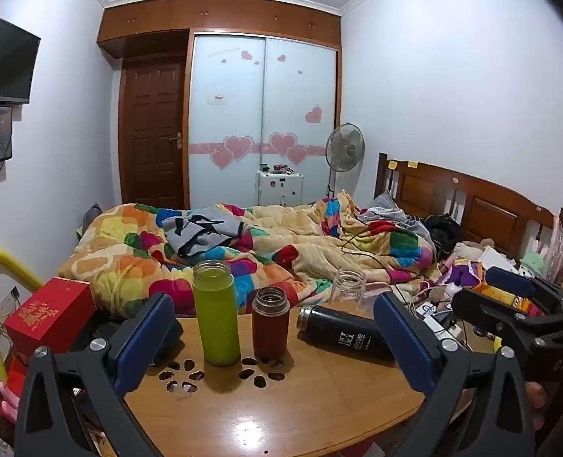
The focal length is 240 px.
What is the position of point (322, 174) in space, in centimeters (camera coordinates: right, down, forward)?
(43.4, -56.8, 248.0)

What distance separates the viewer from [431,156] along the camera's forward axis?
1288mm

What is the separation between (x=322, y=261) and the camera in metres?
0.821

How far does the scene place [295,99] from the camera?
2145 millimetres

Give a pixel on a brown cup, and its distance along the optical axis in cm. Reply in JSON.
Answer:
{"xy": [270, 322], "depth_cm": 34.9}

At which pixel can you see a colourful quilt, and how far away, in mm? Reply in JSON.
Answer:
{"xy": [255, 246], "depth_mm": 950}

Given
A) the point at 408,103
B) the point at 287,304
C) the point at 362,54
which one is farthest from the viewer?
the point at 362,54

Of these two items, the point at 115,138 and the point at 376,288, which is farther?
the point at 115,138

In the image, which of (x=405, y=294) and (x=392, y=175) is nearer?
(x=405, y=294)

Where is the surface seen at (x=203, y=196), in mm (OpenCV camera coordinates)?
(-764, -316, 2259)

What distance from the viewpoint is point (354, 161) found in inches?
77.22

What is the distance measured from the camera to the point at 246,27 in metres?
1.692

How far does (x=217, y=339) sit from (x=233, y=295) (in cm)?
7.8

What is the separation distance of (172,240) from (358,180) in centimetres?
176.2

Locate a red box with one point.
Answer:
(53,313)

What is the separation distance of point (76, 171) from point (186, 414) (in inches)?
86.28

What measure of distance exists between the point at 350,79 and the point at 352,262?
201.3 cm

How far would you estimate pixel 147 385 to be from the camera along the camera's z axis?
28.0 centimetres

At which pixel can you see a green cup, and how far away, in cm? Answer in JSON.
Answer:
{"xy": [217, 313], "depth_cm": 31.8}

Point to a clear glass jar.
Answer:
[349, 287]

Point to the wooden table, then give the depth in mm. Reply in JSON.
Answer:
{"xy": [274, 414], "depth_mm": 269}

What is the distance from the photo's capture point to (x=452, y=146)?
3.630ft

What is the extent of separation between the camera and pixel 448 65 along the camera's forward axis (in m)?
0.952
